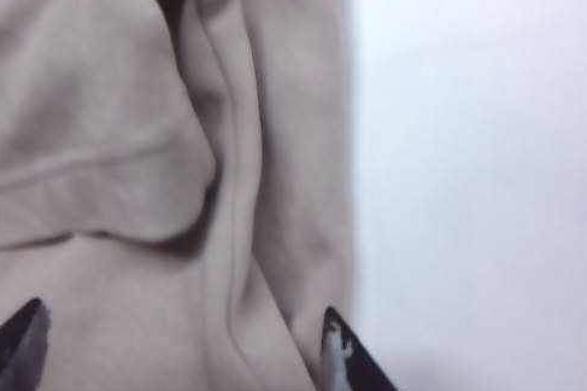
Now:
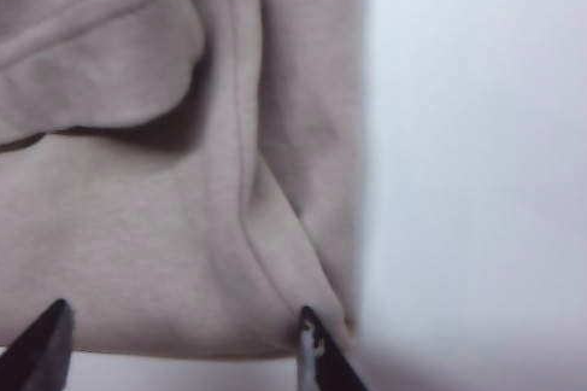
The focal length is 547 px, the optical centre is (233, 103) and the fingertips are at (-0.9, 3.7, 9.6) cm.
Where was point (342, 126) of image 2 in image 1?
[335, 243]
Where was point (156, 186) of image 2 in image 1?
[166, 287]
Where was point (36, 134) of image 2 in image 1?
[67, 233]
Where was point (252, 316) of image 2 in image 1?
out of view
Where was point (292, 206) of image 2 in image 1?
[282, 314]
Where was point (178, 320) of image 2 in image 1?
out of view
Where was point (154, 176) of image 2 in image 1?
[166, 278]
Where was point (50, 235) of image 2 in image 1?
[72, 326]
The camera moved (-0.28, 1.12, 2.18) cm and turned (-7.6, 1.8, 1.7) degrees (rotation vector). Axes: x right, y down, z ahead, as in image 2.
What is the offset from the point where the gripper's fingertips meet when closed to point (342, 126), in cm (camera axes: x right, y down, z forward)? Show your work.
Match in image 1: (335, 243)
Lens distortion: small
Without the rotation = (335, 243) rotated by (7.6, -1.8, -1.7) degrees = (318, 165)
Disparity in y = 165 - 126 = 39 px
Pixels from centre = 165 - 103 = 62 px
Depth = (focal length · move down - pixels from centre · move ahead) / disparity = (547 · 1.12 - 62 · 2.18) / 39 = (612.64 - 135.16) / 39 = 477.48 / 39 = 12.2 cm
Right of the camera = (x - centre x) · depth / focal length = (342 - 233) · 12.2 / 547 = 2.4 cm
Down from the camera = (y - centre y) · depth / focal length = (126 - 103) · 12.2 / 547 = 0.5 cm
From the fingertips = (right, down, depth) - fingertips = (2.4, 0.5, 12.2) - (-0.9, 3.7, 9.6) = (3.3, -3.2, 2.6) cm
Between the fingers? no
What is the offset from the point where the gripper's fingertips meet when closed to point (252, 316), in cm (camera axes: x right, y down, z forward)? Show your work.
Match in image 1: out of view, so can't triangulate
Depth ≈ 10.9 cm
Right of the camera = (x - centre x) · depth / focal length = (252 - 233) · 10.9 / 547 = 0.4 cm
Down from the camera = (y - centre y) · depth / focal length = (316 - 103) · 10.9 / 547 = 4.2 cm
From the fingertips = (right, down, depth) - fingertips = (0.4, 4.2, 10.9) - (-0.9, 3.7, 9.6) = (1.3, 0.5, 1.3) cm
Between the fingers? maybe
